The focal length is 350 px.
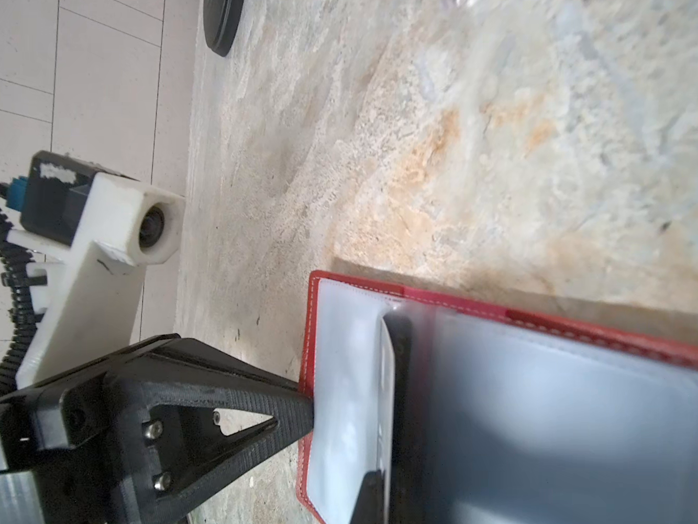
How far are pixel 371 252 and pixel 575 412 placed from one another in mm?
92

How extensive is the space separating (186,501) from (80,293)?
9.2cm

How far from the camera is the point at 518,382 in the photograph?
8.0cm

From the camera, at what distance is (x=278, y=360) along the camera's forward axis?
0.726ft

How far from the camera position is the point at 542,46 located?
0.089 m

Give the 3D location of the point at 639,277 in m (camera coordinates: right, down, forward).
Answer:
(0.058, 0.003, 0.064)

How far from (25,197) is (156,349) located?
0.076m

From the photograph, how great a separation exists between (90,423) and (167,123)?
2.038 ft

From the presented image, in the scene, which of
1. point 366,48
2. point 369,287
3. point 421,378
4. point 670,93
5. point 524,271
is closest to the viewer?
point 670,93

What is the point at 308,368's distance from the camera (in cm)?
16.6

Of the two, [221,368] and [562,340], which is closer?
[562,340]

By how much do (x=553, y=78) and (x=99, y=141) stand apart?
27.33 inches

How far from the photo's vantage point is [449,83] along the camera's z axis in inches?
4.57

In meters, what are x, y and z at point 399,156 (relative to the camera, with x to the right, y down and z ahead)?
(0.020, -0.036, 0.136)

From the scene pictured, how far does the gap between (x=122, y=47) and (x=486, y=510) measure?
762mm

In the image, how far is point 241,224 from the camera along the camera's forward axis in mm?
317

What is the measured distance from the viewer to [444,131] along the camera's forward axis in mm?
116

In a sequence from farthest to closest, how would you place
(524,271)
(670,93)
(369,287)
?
1. (369,287)
2. (524,271)
3. (670,93)

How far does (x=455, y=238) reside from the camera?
0.107m

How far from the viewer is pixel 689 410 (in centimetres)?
5.2

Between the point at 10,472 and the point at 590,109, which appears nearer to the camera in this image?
the point at 590,109

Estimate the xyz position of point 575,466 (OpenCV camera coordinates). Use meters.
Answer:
(0.048, 0.040, 0.066)
